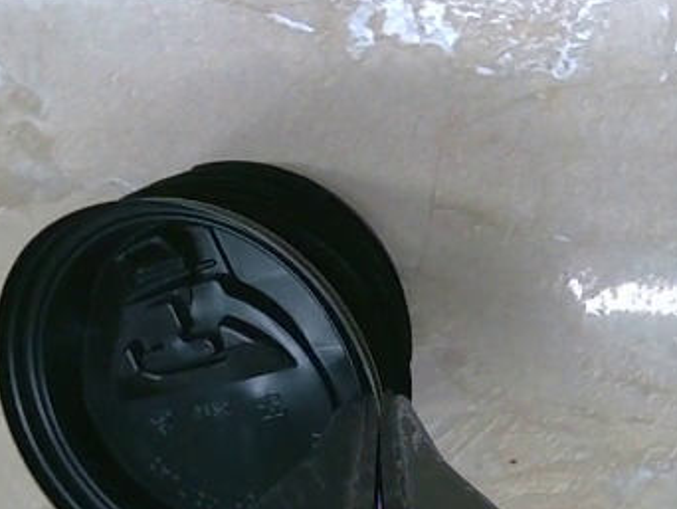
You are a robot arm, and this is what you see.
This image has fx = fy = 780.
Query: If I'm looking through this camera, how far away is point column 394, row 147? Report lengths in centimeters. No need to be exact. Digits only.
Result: 22
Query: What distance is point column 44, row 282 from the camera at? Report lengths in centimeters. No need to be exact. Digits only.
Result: 18
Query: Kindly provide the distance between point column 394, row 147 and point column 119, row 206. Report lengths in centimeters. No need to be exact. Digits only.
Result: 8
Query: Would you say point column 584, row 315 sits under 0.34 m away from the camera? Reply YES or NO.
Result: YES
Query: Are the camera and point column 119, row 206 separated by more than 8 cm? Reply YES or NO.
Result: YES
